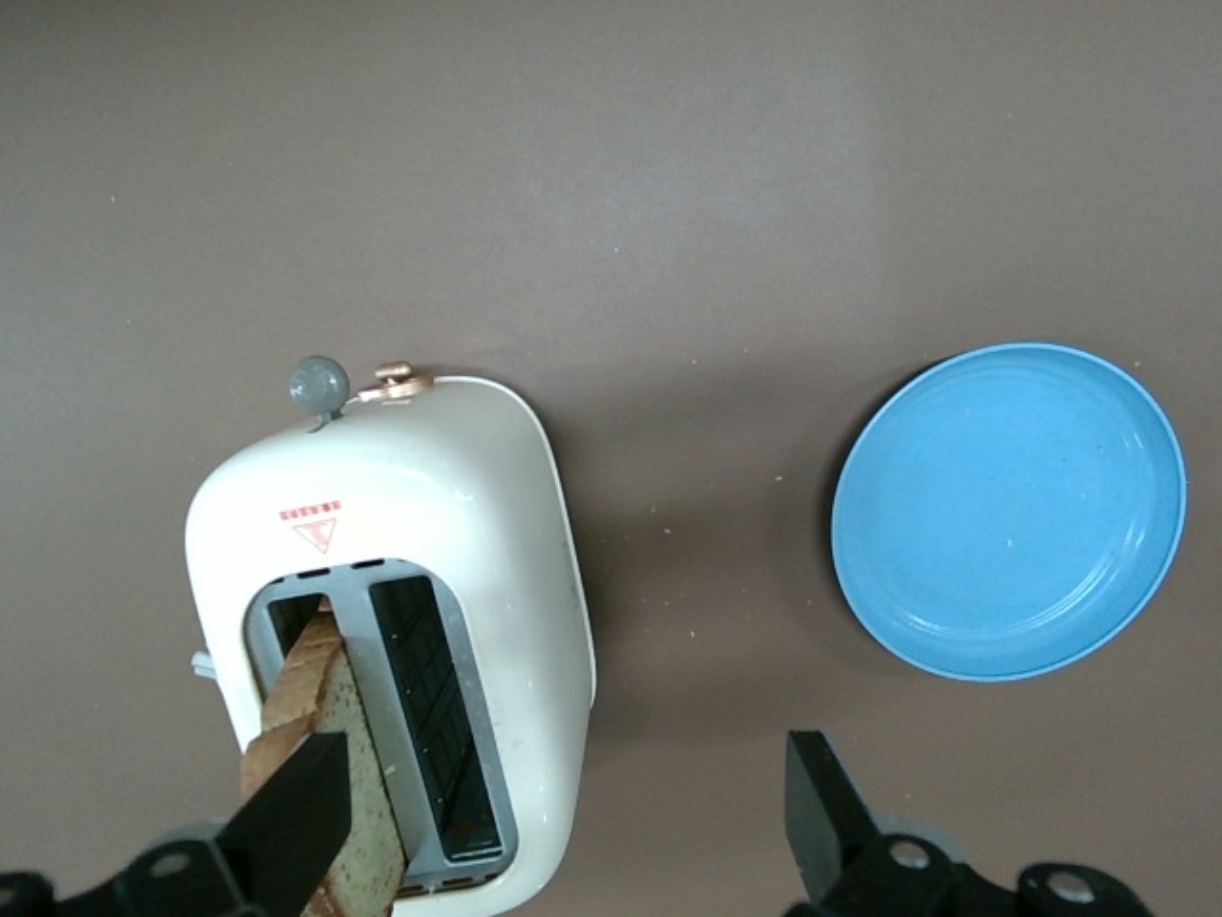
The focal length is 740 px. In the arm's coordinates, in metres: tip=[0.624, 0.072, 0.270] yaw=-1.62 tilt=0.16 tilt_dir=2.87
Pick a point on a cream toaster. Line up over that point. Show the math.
Cream toaster: pixel (487, 518)
Going straight down, the gripper lands at: (616, 456)
Error right in the picture: about -0.044 m
Error up in the picture: about 0.013 m (measured in the arm's xy plane; from this camera angle, the point appears below the landing spot)
Picture right, in the arm's axes = (cos(yaw), sin(yaw)) = (cos(-1.62), sin(-1.62)) = (-0.049, -0.999)
Picture up, in the arm's axes = (-sin(yaw), cos(yaw)) = (0.999, -0.049)
Move = error right * picture right + error up * picture up = -0.044 * (-0.049, -0.999) + 0.013 * (0.999, -0.049) = (0.015, 0.043) m
Goal = tip + move = (0.624, 0.072) + (0.015, 0.043) = (0.639, 0.115) m
Length of the move = sqrt(0.015^2 + 0.043^2) = 0.046 m
Lined up to begin with (within 0.02 m)? 0.046 >= 0.02, so no
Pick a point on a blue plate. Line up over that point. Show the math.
Blue plate: pixel (1011, 512)
Going straight down, the gripper lands at: (616, 456)
Error right in the picture: about 0.231 m
Error up in the picture: about -0.035 m
Picture right, in the arm's axes = (cos(yaw), sin(yaw)) = (cos(-1.62), sin(-1.62)) = (-0.049, -0.999)
Picture up, in the arm's axes = (-sin(yaw), cos(yaw)) = (0.999, -0.049)
Move = error right * picture right + error up * picture up = 0.231 * (-0.049, -0.999) + (-0.035) * (0.999, -0.049) = (-0.046, -0.229) m
Goal = tip + move = (0.624, 0.072) + (-0.046, -0.229) = (0.578, -0.157) m
Length of the move = sqrt((-0.046)^2 + (-0.229)^2) = 0.234 m
Lined up to begin with (within 0.02 m)? 0.234 >= 0.02, so no
